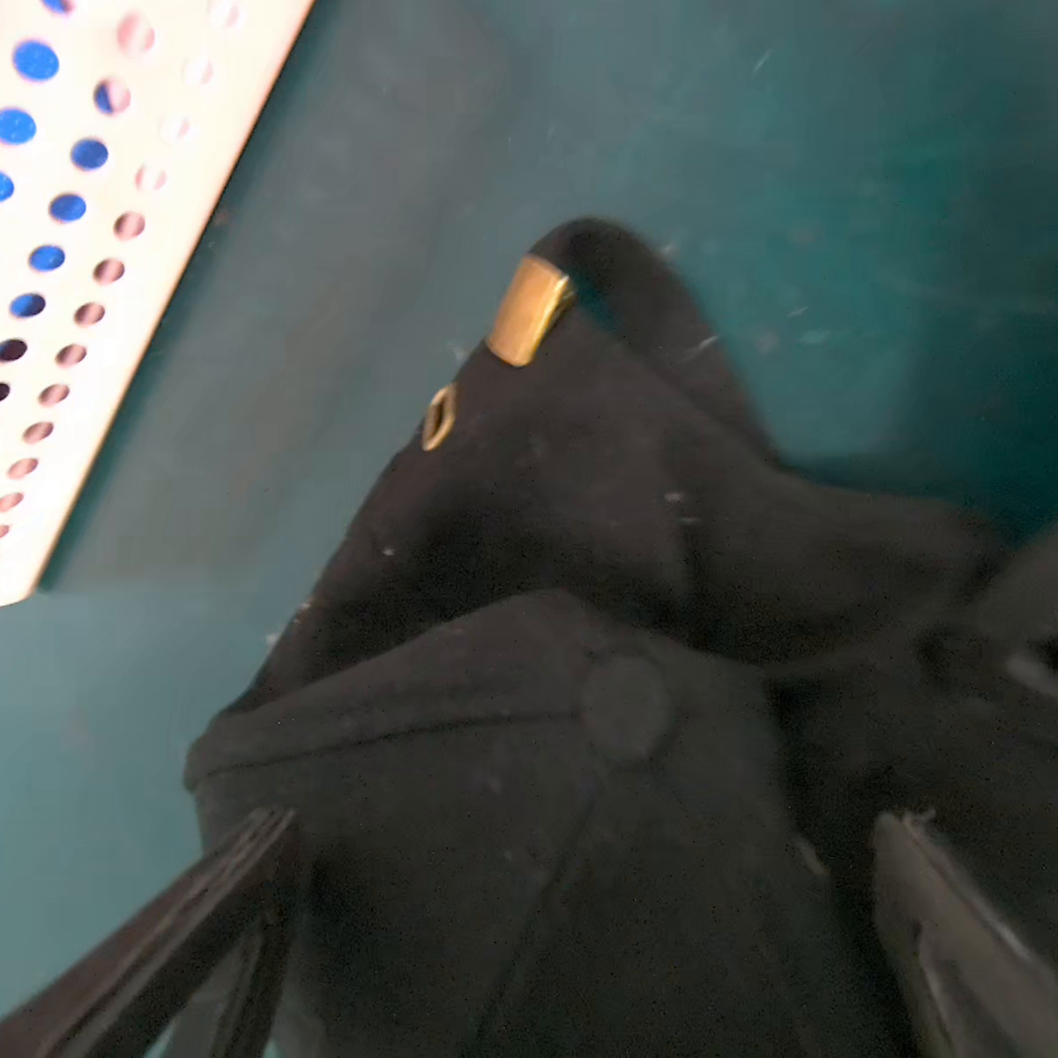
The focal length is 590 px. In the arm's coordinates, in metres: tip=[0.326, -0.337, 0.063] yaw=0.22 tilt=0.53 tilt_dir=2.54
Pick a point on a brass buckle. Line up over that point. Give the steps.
Brass buckle: at (528, 311)
Going straight down, the gripper lands at: (667, 713)
Error right in the picture ≈ -0.030 m
Error up in the picture ≈ 0.089 m
Picture right, in the arm's axes = (cos(yaw), sin(yaw)) = (cos(0.22), sin(0.22)) = (0.976, 0.218)
Picture up, in the arm's axes = (-sin(yaw), cos(yaw)) = (-0.218, 0.976)
Move = error right * picture right + error up * picture up = -0.030 * (0.976, 0.218) + 0.089 * (-0.218, 0.976) = (-0.049, 0.080) m
Goal = tip + move = (0.326, -0.337) + (-0.049, 0.080) = (0.277, -0.257) m
Distance to move = sqrt((-0.049)^2 + 0.080^2) = 0.094 m
Lined up before moving (within 0.02 m)? 0.094 >= 0.02, so no
